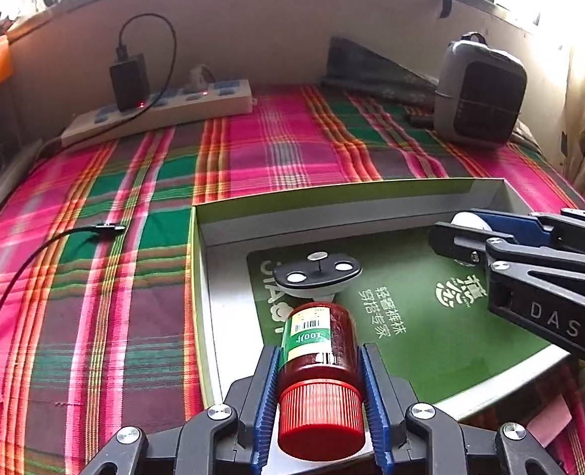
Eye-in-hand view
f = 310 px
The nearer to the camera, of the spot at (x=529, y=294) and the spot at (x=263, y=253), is the spot at (x=529, y=294).
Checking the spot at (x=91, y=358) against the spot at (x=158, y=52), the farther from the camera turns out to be the spot at (x=158, y=52).
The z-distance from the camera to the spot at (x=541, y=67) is 412 millimeters.
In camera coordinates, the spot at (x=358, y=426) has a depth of 77 millimeters.
